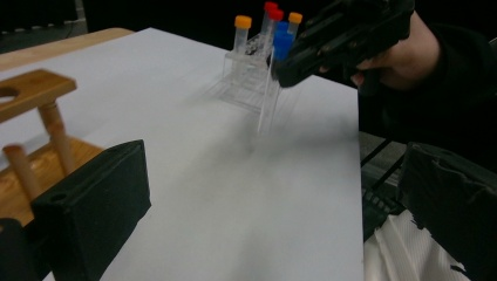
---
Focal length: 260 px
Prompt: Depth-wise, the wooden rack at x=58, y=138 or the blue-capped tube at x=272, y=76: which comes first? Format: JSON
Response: {"estimate": "wooden rack"}

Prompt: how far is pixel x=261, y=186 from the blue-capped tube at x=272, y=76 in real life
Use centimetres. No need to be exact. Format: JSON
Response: {"estimate_cm": 11}

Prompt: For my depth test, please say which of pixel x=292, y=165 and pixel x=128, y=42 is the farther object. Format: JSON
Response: {"estimate": "pixel x=128, y=42"}

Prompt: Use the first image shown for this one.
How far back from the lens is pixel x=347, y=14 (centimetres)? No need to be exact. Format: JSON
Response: {"estimate_cm": 25}

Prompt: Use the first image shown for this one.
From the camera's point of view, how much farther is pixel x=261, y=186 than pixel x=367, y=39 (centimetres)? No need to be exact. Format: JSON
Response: {"estimate_cm": 5}

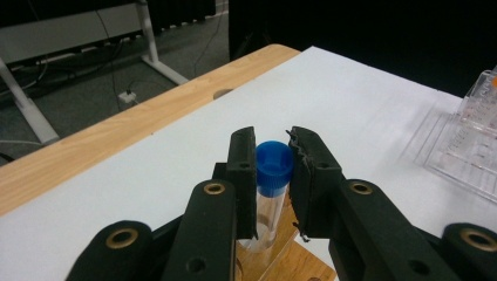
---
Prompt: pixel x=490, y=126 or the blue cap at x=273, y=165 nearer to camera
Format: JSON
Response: {"estimate": "blue cap at x=273, y=165"}

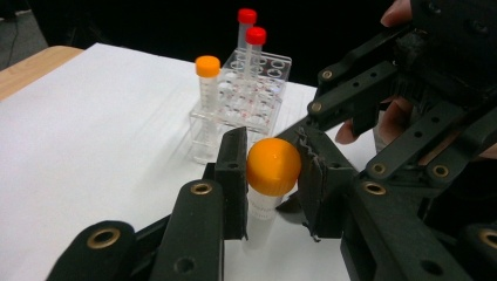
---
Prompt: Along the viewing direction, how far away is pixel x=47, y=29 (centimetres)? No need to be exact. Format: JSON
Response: {"estimate_cm": 117}

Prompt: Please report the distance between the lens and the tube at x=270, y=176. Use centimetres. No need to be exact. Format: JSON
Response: {"estimate_cm": 9}

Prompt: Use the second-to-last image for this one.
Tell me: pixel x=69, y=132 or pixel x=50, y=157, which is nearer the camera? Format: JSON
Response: {"estimate": "pixel x=50, y=157"}

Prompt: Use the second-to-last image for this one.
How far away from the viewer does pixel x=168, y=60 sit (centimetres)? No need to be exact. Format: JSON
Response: {"estimate_cm": 181}

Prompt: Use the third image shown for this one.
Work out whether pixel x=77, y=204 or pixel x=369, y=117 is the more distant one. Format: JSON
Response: {"estimate": "pixel x=77, y=204"}

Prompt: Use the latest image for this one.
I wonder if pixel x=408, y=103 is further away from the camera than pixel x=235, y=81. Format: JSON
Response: {"estimate": false}

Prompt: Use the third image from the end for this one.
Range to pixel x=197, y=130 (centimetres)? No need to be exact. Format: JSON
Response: {"estimate_cm": 33}

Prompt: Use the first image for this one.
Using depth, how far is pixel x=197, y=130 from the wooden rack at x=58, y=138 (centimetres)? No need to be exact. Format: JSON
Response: {"estimate_cm": 16}

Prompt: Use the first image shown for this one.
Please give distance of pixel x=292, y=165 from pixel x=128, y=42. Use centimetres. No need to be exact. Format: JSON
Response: {"estimate_cm": 43}

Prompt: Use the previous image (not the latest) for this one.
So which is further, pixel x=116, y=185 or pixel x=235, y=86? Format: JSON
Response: {"estimate": "pixel x=235, y=86"}

